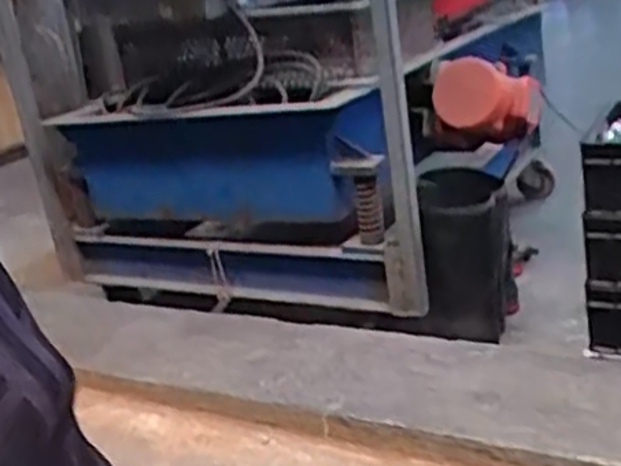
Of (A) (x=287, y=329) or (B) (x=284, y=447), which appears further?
(A) (x=287, y=329)

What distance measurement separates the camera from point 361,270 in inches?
56.09

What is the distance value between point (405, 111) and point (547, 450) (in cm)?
67.4

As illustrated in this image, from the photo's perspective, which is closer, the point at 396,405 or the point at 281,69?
the point at 396,405

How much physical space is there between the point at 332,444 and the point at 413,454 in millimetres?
108

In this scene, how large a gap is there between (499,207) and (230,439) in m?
0.548

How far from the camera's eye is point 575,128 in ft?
7.544

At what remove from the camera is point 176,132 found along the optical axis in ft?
5.147

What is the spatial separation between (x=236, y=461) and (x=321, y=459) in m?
0.106

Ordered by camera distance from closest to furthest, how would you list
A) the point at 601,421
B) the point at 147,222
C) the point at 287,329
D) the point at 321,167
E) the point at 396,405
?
the point at 601,421
the point at 396,405
the point at 287,329
the point at 321,167
the point at 147,222

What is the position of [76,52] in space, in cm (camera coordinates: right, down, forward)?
(-53.5, -41.2, 196.6)

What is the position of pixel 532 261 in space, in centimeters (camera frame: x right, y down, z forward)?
(46.1, 5.8, 175.8)

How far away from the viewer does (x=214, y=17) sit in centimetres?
147.6

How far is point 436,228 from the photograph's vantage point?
139.1cm

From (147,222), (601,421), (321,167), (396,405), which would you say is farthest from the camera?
(147,222)

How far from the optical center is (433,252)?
1.439m

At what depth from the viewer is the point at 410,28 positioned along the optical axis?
1688 mm

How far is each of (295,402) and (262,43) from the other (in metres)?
0.703

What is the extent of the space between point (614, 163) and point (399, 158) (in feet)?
1.348

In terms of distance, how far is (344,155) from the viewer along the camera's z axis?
4.415 feet

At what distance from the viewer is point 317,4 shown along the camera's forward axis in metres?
1.491

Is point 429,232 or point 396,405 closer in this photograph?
point 396,405

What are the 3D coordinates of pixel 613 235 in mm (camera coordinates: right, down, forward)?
(408, 3, 1137)
